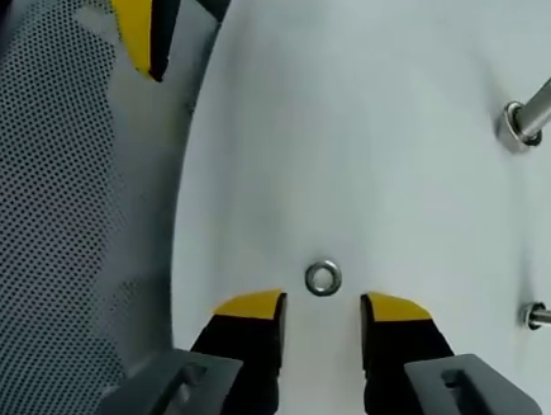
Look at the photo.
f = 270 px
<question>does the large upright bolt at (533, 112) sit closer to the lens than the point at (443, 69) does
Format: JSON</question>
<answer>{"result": true}</answer>
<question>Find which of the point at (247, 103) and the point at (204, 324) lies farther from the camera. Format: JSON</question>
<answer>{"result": "point at (247, 103)"}</answer>
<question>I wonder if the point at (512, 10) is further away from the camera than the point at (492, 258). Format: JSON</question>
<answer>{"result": true}</answer>
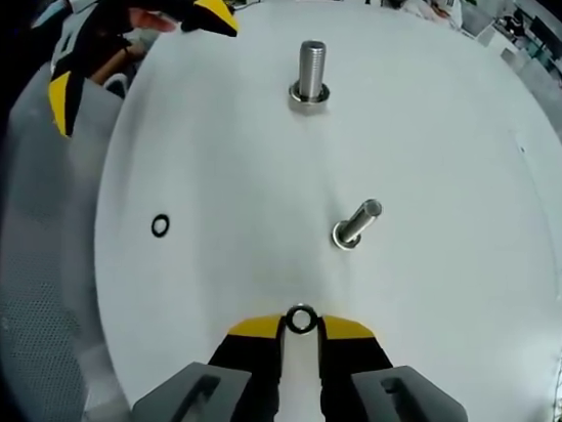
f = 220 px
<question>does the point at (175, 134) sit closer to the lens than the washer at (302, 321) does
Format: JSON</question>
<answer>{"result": false}</answer>
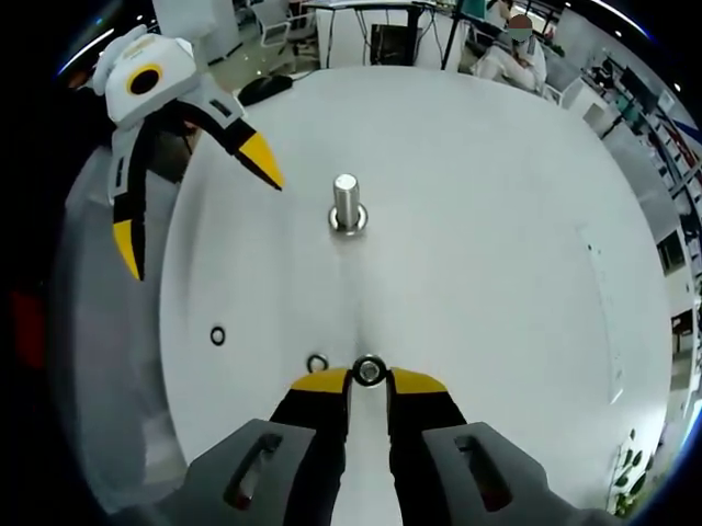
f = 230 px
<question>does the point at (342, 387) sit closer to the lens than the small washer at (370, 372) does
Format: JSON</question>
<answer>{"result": true}</answer>
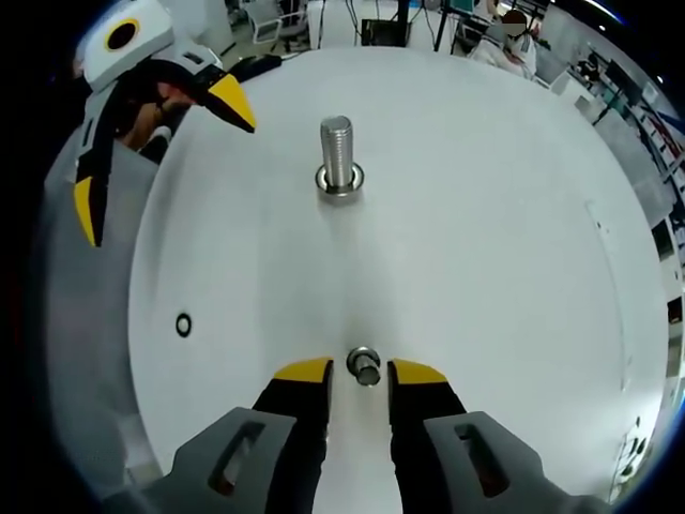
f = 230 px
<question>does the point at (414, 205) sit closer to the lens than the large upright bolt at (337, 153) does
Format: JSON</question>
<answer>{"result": false}</answer>
